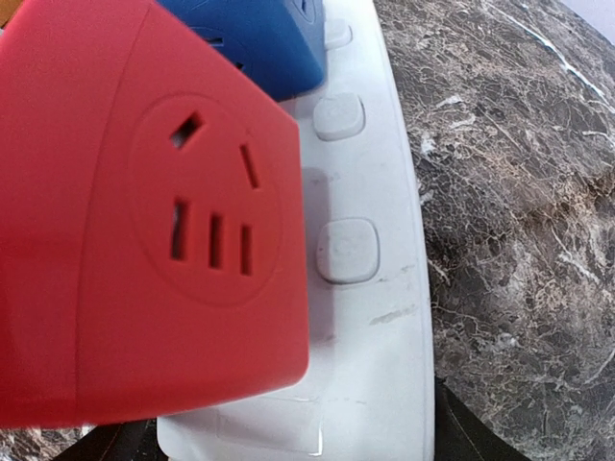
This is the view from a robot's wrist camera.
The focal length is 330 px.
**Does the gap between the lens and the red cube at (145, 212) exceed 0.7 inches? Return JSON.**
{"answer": true}

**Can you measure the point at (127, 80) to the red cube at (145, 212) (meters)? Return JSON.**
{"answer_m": 0.018}

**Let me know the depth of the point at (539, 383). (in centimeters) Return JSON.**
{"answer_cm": 14.4}

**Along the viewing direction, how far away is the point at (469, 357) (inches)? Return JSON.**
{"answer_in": 5.8}

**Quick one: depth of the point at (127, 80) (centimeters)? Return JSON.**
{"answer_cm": 3.7}

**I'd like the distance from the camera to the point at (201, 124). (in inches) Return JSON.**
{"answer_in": 1.9}

